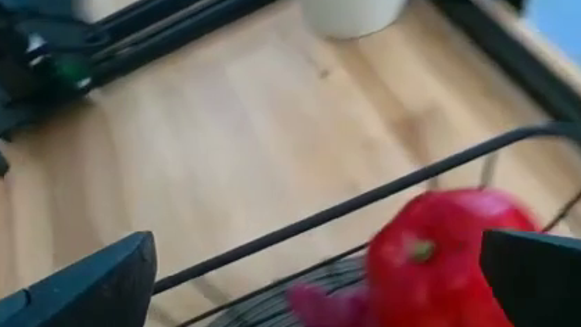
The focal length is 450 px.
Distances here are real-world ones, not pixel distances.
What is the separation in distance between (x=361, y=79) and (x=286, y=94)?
6.4cm

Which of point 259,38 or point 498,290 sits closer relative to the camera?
point 498,290

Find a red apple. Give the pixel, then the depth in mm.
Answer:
(445, 283), 147 mm

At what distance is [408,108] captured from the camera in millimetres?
350

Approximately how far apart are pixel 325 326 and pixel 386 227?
0.195ft

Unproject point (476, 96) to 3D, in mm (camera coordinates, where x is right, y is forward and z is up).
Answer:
(140, 343, 50)

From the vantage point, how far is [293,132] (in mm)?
363

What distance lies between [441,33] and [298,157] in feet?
0.53

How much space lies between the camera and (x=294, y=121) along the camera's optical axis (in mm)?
368

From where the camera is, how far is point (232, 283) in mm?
307

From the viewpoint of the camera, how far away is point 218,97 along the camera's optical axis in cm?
40.0

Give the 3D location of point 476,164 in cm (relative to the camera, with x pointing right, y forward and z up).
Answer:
(12.9, 31.5, -0.1)

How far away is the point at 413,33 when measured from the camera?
0.39 m

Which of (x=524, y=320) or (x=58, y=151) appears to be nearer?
(x=524, y=320)

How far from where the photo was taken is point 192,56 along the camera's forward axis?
0.44 m

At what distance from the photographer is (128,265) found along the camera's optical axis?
0.292 feet

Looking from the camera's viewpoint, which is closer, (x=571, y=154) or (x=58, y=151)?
(x=571, y=154)

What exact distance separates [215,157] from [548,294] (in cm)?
30.4
